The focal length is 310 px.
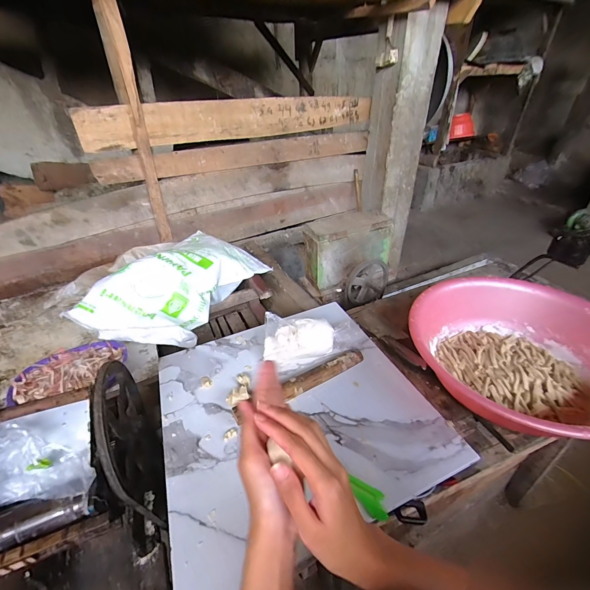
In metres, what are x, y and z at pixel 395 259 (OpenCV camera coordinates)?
(0.745, -0.267, 2.280)

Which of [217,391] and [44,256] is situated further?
[44,256]

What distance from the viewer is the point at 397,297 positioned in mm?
896

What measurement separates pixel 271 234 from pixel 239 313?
621 millimetres

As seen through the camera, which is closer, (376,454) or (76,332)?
(376,454)

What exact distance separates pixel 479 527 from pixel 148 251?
6.158 ft

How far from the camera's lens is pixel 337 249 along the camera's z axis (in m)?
1.171

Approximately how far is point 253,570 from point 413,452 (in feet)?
1.243

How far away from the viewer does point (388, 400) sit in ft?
2.022

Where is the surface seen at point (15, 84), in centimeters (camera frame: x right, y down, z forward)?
(-162.8, -122.6, 178.1)

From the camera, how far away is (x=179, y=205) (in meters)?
1.569

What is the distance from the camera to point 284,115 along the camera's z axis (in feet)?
5.310

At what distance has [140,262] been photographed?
3.741ft

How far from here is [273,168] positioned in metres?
1.729

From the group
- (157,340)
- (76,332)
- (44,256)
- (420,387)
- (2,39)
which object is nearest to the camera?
(420,387)

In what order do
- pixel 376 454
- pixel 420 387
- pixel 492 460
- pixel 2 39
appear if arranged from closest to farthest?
pixel 376 454 → pixel 420 387 → pixel 492 460 → pixel 2 39

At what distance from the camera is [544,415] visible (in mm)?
549

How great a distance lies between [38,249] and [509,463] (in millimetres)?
1919

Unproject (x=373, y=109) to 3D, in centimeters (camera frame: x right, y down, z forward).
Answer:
(47.0, -111.0, 183.4)

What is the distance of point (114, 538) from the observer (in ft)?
2.119

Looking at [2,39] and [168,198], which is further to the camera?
[2,39]

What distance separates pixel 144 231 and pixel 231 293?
62.8cm

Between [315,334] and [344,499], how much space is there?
0.446 metres
